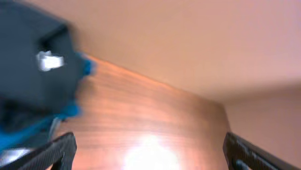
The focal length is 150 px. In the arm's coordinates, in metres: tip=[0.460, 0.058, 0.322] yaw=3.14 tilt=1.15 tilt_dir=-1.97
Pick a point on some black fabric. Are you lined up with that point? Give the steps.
Black fabric: at (32, 85)
Spot straight below the gripper: (44, 164)
Error right in the image ~ -0.070 m
Error up in the image ~ 0.071 m
Image right, in the arm's axes = (cos(yaw), sin(yaw)) = (cos(3.14), sin(3.14)) = (-1.000, 0.002)
Image up, in the arm's axes = (-sin(yaw), cos(yaw)) = (-0.002, -1.000)
Move = error right * image right + error up * image up = -0.070 * (-1.000, 0.002) + 0.071 * (-0.002, -1.000) = (0.070, -0.071) m
New position = tip + move = (0.460, 0.058) + (0.070, -0.071) = (0.530, -0.013) m
Length of the move = sqrt(0.070**2 + (-0.071)**2) = 0.100 m
Lined up (within 0.02 m)? 0.100 >= 0.02, so no
